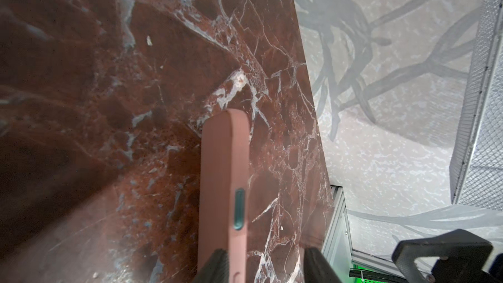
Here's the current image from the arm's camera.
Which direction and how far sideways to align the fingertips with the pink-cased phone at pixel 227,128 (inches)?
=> It's 0.8 in left.
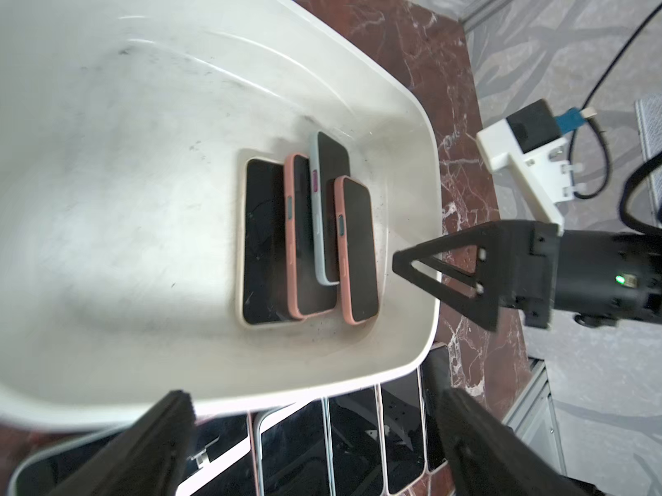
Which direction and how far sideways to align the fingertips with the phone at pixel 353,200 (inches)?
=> It's 1.7 in right.
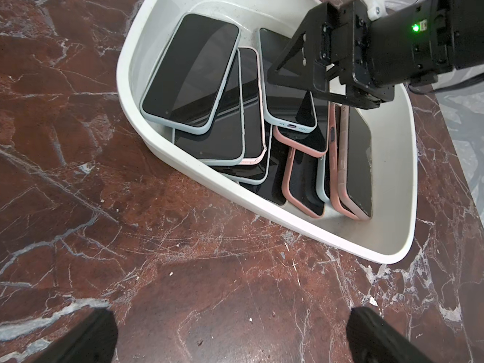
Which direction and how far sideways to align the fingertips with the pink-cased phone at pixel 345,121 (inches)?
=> It's 6.2 in right.
